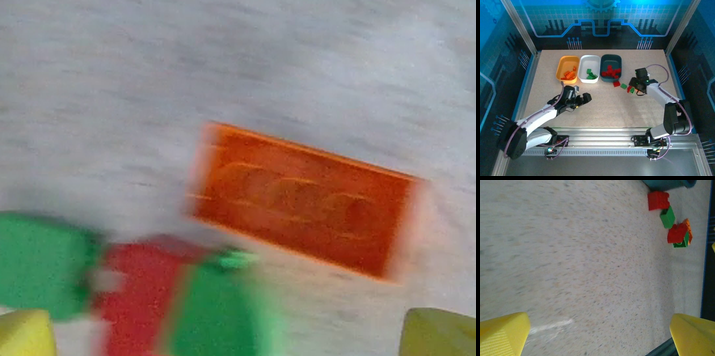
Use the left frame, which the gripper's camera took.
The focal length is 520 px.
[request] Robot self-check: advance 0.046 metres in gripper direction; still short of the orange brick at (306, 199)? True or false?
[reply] true
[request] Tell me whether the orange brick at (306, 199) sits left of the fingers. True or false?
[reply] false
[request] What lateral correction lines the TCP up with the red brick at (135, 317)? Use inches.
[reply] left by 1.0 inches
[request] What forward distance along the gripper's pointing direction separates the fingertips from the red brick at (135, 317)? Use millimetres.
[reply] roughly 45 millimetres
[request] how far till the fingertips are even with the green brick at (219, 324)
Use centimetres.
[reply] roughly 4.0 centimetres
